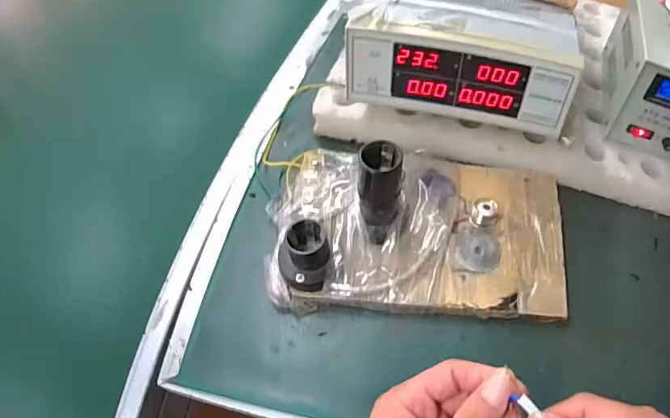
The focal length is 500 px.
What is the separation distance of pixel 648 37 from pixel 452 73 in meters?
0.21

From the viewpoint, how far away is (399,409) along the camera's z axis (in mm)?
263

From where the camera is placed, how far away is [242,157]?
1.873 ft

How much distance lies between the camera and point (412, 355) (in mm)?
414

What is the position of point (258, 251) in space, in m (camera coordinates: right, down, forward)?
(-0.077, 0.040, 0.489)

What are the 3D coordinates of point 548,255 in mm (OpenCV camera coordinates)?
(200, 41, 436)

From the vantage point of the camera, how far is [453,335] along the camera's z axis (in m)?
0.42

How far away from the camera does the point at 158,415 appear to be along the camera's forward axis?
0.46 metres

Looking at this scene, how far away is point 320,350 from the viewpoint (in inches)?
16.81

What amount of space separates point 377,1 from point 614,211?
333mm

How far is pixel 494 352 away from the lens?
405 millimetres

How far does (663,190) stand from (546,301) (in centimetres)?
20.0

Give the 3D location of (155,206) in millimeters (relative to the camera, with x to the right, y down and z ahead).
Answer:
(-745, -31, 1961)

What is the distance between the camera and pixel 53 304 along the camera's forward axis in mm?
1696

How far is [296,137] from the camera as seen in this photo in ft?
1.88
